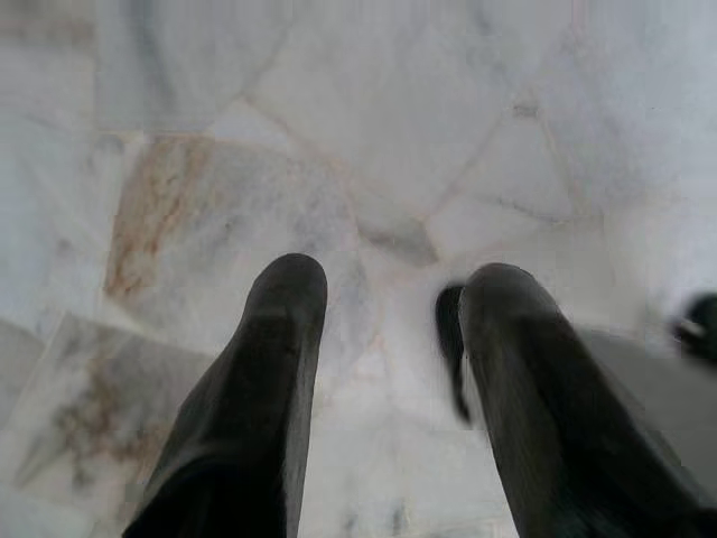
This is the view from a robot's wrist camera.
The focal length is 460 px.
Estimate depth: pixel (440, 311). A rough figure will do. The camera is 63 cm from pixel (440, 311).
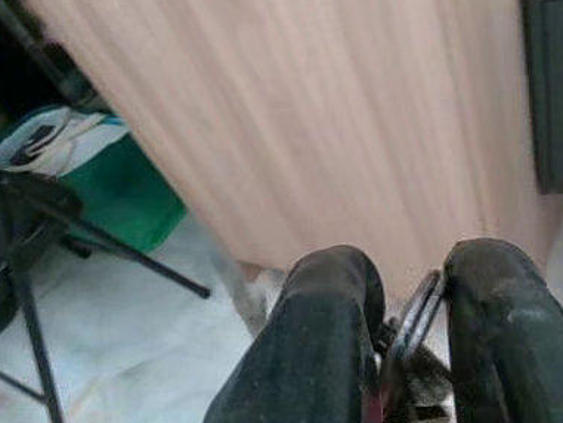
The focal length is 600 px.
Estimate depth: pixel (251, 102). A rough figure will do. The camera is 79 cm from pixel (251, 102).
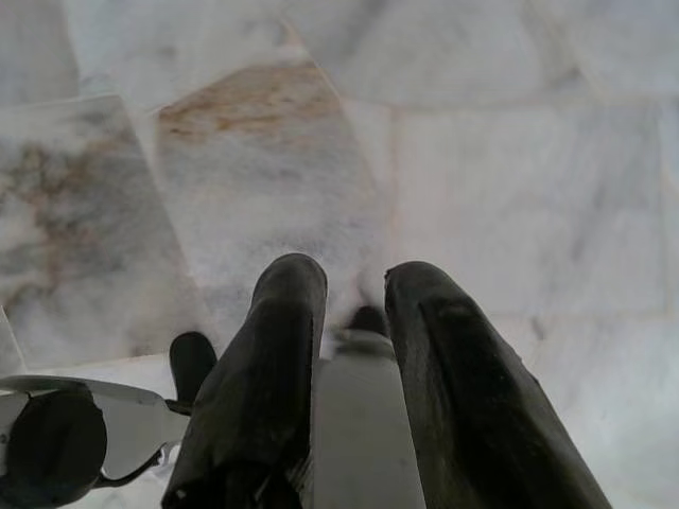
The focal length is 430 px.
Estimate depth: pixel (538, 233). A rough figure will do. The camera is 64 cm from pixel (538, 233).
